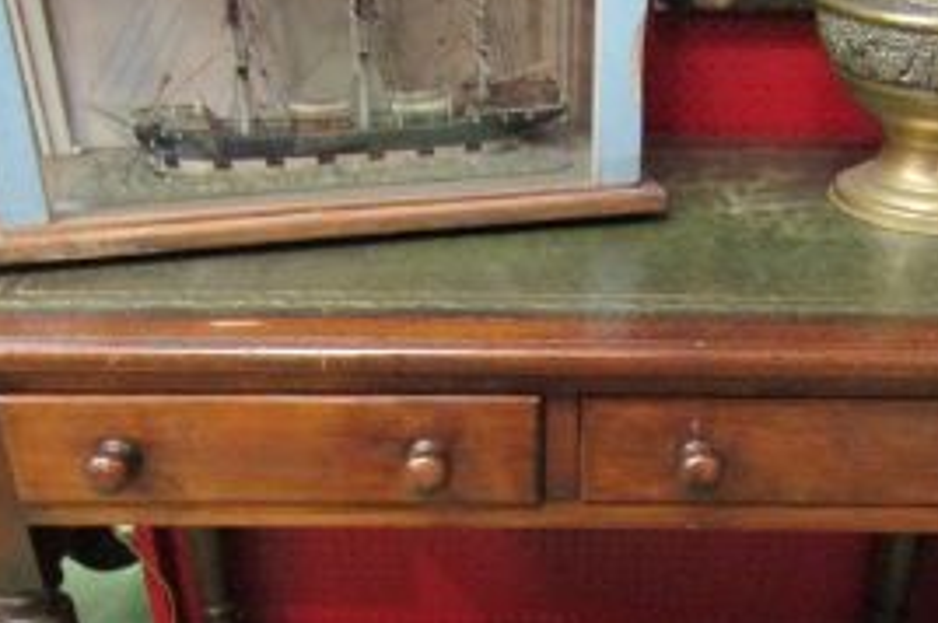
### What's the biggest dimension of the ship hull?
0.310 m

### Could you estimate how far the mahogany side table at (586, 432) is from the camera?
1.076 m

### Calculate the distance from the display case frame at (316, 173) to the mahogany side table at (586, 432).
0.296 m

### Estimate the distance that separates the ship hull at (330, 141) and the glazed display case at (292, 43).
0.077 m

